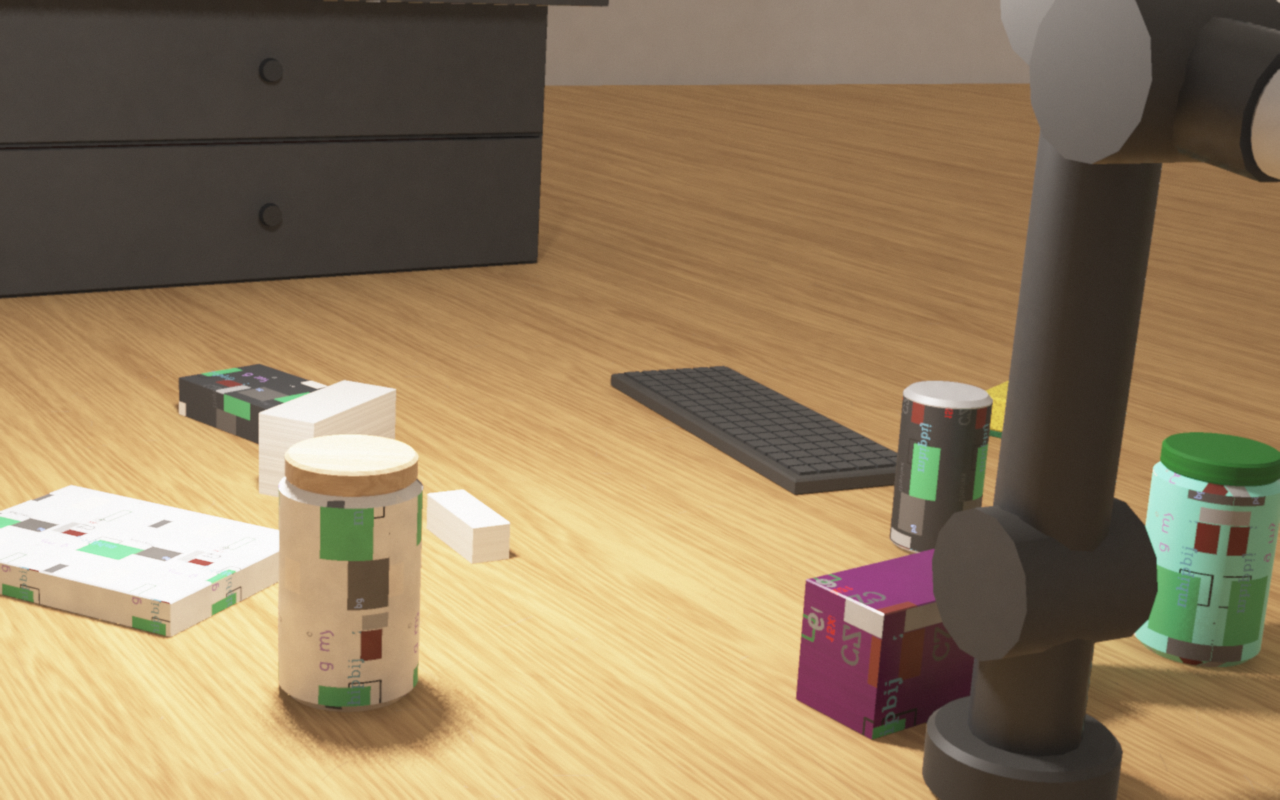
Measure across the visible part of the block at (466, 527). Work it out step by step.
Real size ≈ 3.9 cm
Edge pixels: (452, 548), (483, 504)
Size in the image = √((483 - 452)² + (548 - 504)²) = 54 px
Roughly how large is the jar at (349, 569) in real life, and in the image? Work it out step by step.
Real size ≈ 15.8 cm
Edge pixels: (346, 711), (352, 435)
Size in the image = √((352 - 346)² + (711 - 435)²) = 276 px
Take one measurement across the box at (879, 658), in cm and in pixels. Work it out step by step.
Real size ≈ 9.8 cm
Edge pixels: (858, 567), (897, 731)
Size in the image = √((897 - 858)² + (731 - 567)²) = 169 px
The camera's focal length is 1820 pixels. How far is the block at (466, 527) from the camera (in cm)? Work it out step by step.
Depth = focal length × real size / size in the image = 1820 × 3.9 / 54 = 131.4 cm
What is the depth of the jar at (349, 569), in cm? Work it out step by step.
Depth = focal length × real size / size in the image = 1820 × 15.8 / 276 = 104.2 cm
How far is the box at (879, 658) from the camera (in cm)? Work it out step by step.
Depth = focal length × real size / size in the image = 1820 × 9.8 / 169 = 105.5 cm
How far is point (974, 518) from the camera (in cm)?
94.2
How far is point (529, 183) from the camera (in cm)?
234.4
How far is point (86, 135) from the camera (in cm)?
201.5
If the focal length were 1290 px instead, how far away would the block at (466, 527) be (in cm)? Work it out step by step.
Depth = focal length × real size / size in the image = 1290 × 3.9 / 54 = 93.2 cm
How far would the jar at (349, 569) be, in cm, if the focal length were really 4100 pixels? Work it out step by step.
Depth = focal length × real size / size in the image = 4100 × 15.8 / 276 = 234.7 cm
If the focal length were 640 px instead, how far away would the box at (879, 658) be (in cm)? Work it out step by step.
Depth = focal length × real size / size in the image = 640 × 9.8 / 169 = 37.1 cm
